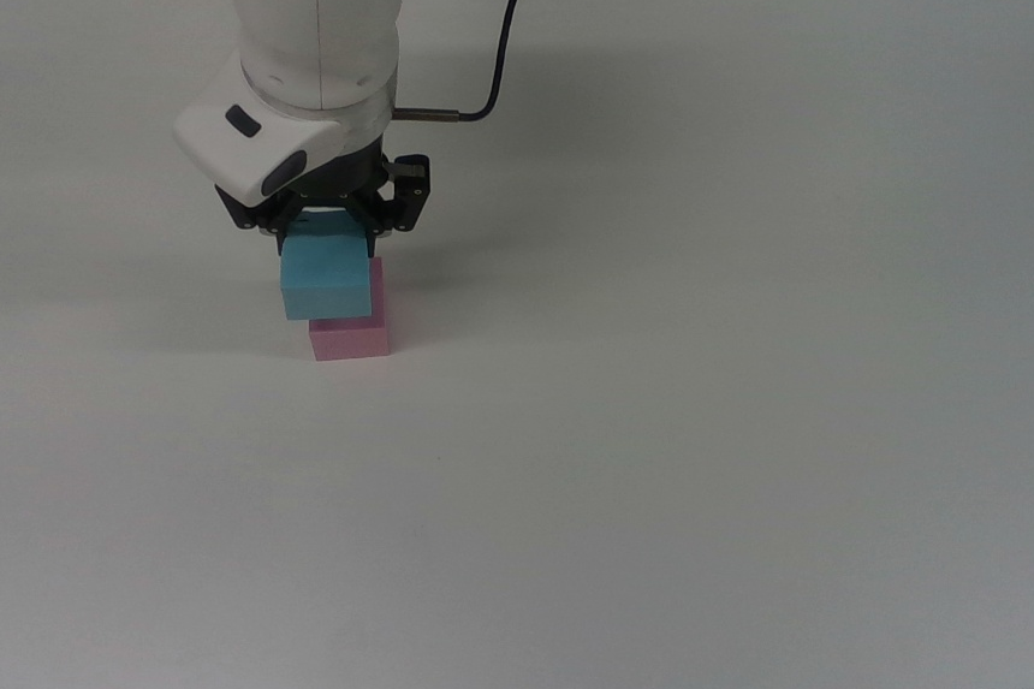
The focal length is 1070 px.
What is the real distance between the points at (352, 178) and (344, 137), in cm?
5.9
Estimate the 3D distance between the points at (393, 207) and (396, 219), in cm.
1.1
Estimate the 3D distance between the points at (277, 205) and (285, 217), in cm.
1.1
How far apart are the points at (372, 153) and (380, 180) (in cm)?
4.9
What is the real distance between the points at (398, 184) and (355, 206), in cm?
3.2
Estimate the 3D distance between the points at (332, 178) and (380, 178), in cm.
5.6
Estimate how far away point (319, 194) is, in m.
0.66
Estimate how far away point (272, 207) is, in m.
0.74
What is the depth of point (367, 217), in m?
0.72
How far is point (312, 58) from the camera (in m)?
0.53
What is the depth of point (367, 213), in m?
0.72
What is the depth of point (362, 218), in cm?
72.6
